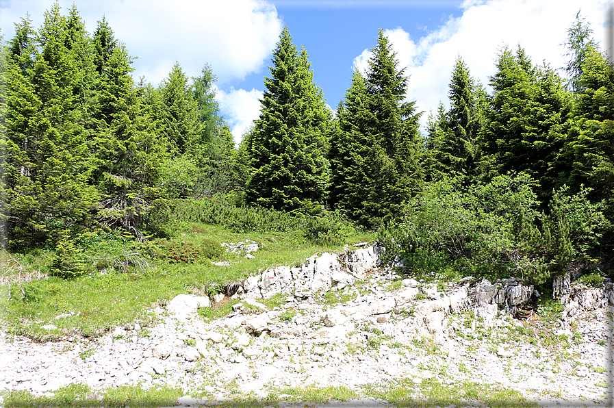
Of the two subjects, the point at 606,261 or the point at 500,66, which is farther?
the point at 500,66

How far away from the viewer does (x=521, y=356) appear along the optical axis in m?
9.48

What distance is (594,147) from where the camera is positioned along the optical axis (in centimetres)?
1266

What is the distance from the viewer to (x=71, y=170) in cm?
1436

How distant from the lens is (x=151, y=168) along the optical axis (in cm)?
1598

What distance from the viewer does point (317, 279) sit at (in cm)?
1368

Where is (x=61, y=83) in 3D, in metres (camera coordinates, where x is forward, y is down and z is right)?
(16.62, -6.80, -13.91)

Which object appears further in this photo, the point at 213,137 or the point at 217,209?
the point at 213,137

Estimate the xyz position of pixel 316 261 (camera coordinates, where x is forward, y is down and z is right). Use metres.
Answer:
(14.49, 2.86, 0.47)

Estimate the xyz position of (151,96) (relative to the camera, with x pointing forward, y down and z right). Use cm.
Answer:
(2422, -884, -1282)

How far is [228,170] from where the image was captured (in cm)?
3019

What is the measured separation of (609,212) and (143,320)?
18.8 m

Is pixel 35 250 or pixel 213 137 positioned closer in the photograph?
pixel 35 250

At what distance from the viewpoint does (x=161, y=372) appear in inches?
303

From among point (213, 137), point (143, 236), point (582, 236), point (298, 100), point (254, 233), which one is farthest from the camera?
point (213, 137)

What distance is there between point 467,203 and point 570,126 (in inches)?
237

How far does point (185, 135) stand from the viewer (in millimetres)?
29078

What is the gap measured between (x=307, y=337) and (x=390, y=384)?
3042 mm

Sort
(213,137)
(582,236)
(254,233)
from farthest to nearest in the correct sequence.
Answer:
(213,137) > (254,233) > (582,236)

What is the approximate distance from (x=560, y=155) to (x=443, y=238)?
22.9 feet

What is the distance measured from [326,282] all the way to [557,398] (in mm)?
8384

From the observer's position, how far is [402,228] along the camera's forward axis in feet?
52.5

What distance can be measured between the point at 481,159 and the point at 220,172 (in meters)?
22.6
